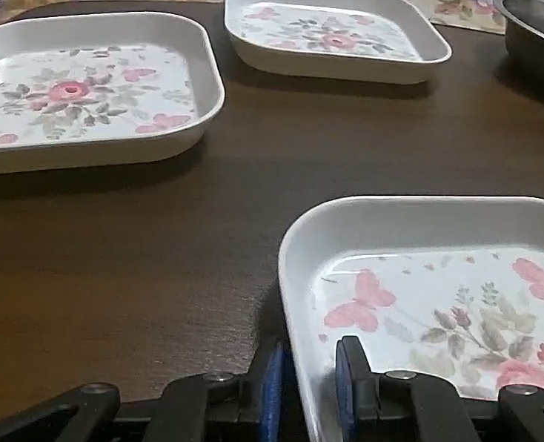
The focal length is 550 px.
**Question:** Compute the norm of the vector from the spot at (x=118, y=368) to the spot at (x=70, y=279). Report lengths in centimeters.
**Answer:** 4.2

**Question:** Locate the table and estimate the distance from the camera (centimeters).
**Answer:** (x=52, y=243), 19.5 centimetres

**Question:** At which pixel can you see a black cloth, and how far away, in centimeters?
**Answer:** Not visible

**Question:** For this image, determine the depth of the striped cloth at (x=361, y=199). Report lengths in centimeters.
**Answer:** Not found

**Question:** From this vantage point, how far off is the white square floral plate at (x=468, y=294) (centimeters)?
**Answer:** 18.5

